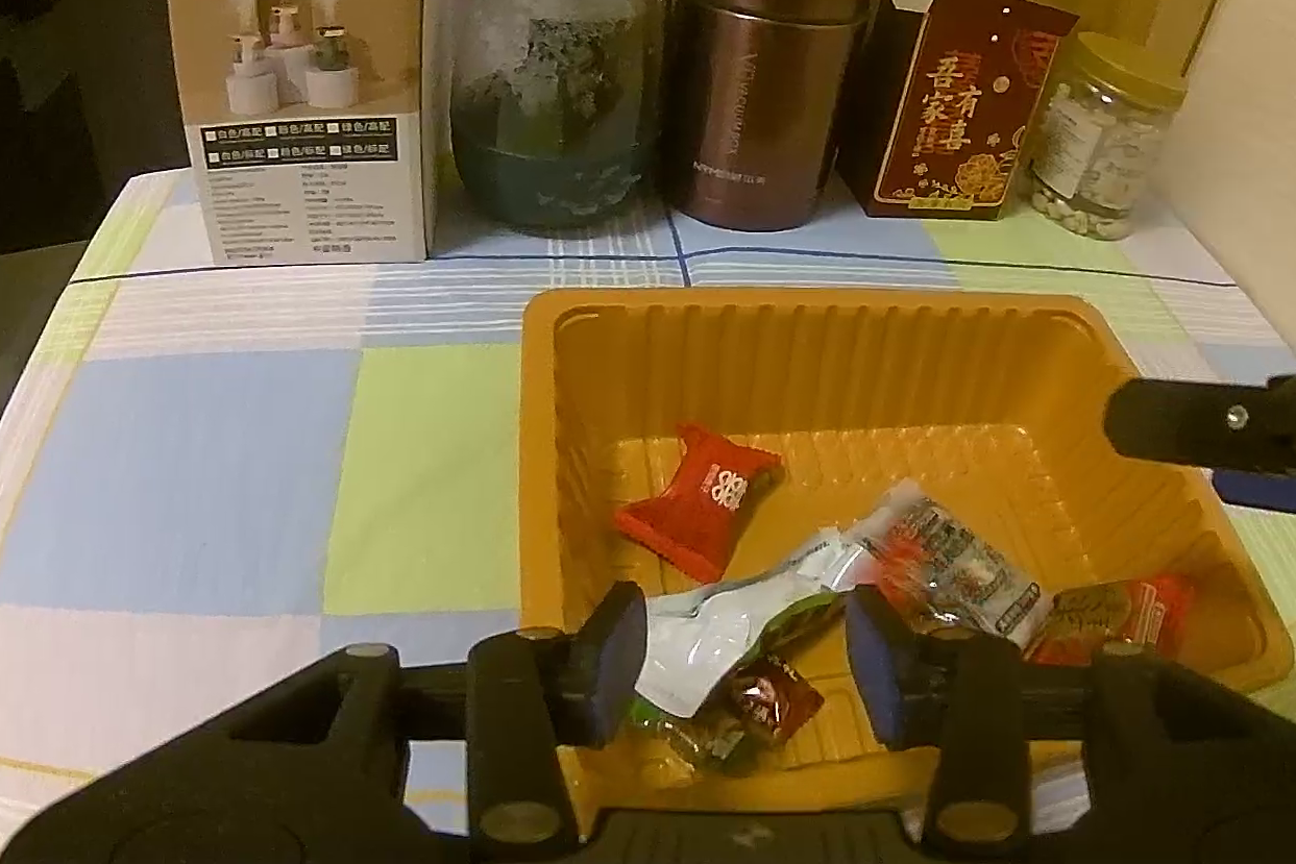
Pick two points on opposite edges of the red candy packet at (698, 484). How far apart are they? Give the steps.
Physical span ~ 5.4 cm
Edges: (662, 556), (723, 437)
Apparent span = sqrt((723 - 662)**2 + (556 - 437)**2) = 134 px
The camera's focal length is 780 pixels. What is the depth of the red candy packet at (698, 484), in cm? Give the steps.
Distance from the camera = focal length * physical span / apparent span = 780 * 5.4 / 134 = 31.4 cm
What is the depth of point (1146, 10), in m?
0.521
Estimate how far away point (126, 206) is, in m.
0.386
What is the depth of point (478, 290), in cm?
39.1
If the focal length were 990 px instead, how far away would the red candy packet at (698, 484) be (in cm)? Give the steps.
Distance from the camera = focal length * physical span / apparent span = 990 * 5.4 / 134 = 39.9 cm
